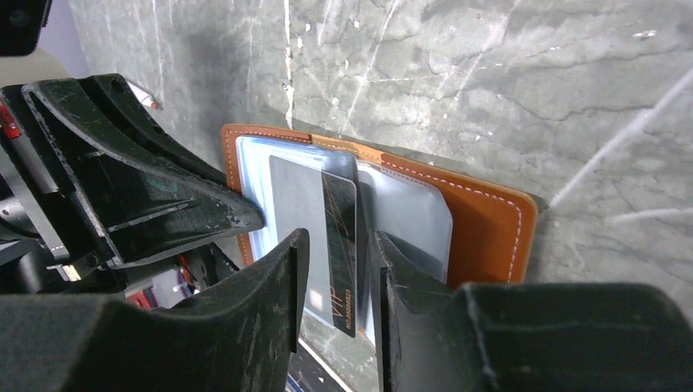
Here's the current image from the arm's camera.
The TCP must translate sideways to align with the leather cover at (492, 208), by 5 cm to the right.
